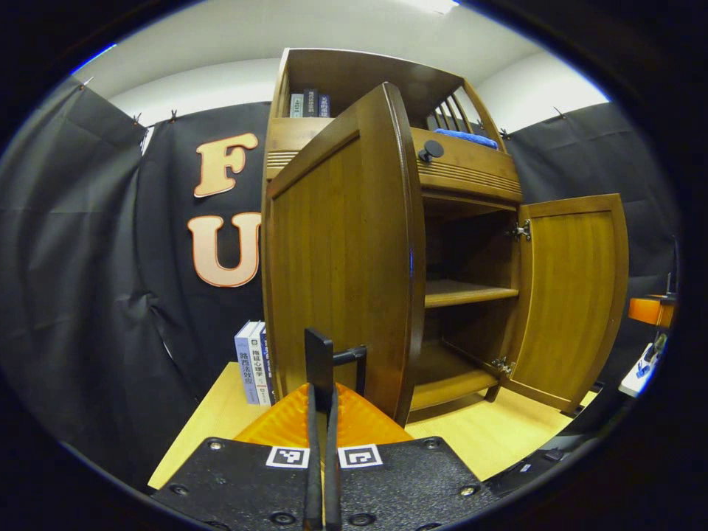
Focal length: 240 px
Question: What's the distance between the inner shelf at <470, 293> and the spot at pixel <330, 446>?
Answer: I'd say 47.6 centimetres.

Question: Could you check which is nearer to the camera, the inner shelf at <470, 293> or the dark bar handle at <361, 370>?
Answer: The nearer one is the dark bar handle.

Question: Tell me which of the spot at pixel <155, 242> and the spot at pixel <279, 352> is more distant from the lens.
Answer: The spot at pixel <155, 242> is the farther one.

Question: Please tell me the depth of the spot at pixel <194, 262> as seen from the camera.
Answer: 77.7 centimetres from the camera.

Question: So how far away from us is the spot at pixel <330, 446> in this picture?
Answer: The spot at pixel <330, 446> sits about 6.1 centimetres away.

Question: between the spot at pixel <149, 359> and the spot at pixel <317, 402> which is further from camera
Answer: The spot at pixel <149, 359>, I'd say.

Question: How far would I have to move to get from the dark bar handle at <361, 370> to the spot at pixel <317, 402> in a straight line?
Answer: Estimated: 3.5 centimetres.

